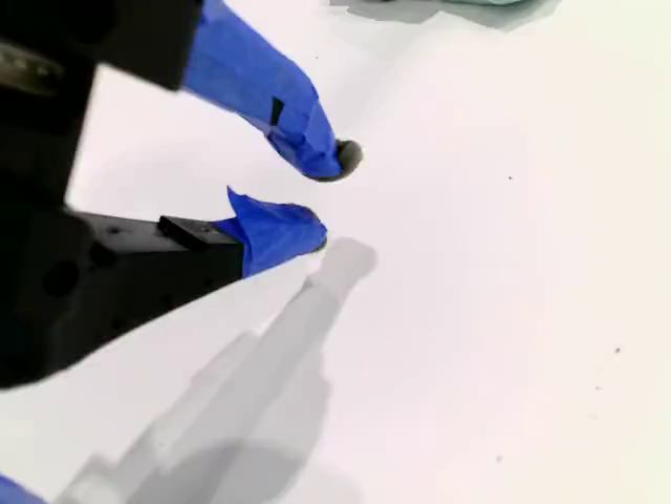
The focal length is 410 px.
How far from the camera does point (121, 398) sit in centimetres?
15.7

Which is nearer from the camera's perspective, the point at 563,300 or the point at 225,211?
the point at 563,300

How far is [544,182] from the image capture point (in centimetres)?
14.2

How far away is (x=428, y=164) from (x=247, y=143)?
8.2cm

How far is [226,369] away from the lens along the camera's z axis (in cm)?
15.0

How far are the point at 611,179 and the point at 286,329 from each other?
0.399 ft

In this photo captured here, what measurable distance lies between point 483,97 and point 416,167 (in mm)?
39

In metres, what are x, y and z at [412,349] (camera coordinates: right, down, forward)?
(0.024, 0.030, 0.134)

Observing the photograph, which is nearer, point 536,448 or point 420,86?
point 536,448

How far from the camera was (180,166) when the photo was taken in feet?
0.632

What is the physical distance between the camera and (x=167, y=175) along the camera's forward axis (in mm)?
193

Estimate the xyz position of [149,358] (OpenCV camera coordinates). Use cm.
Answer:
(-7.2, 3.9, 15.7)

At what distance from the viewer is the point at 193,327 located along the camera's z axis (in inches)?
6.20

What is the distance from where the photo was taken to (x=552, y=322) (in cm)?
12.5

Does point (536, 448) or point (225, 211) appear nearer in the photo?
point (536, 448)

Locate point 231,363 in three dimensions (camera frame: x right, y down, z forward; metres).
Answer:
(-0.039, 0.039, 0.150)

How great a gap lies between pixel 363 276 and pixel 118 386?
10.4cm

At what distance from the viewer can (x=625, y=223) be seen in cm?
12.9

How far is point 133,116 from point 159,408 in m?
0.156

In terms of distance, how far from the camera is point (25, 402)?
0.167 metres
